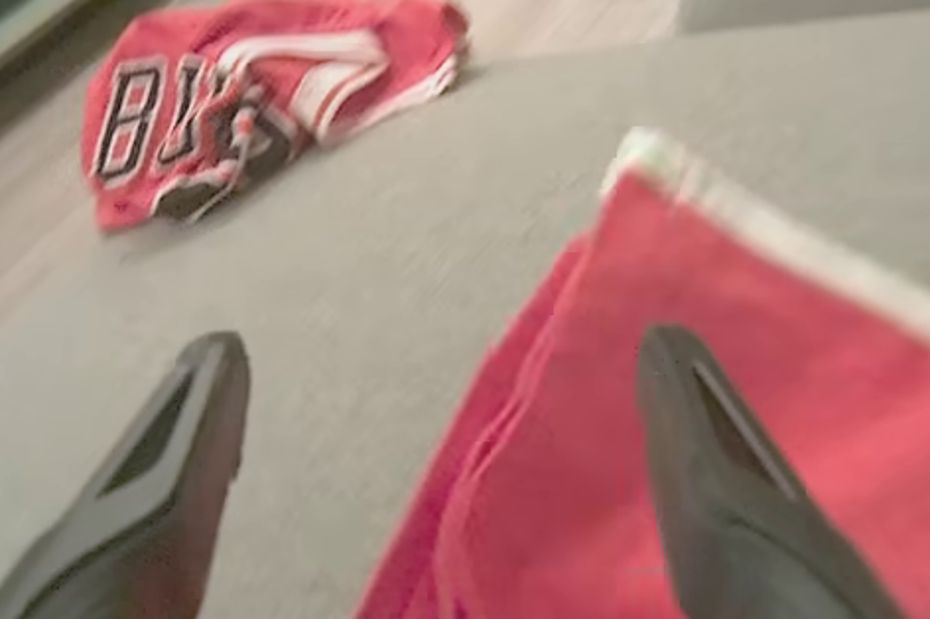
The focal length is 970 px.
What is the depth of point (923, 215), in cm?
25.2
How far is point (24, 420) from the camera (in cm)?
39.0
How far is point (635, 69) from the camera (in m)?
0.40
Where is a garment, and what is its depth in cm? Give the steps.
Position in the image: (247, 79)
Endpoints: (83, 130), (459, 69)
Size in pixels = √((459 - 83)² + (130 - 69)²) = 381 px
Real size ≈ 18.3 cm
Depth = focal length · real size / size in pixels = 970 · 18.3 / 381 = 46.6 cm
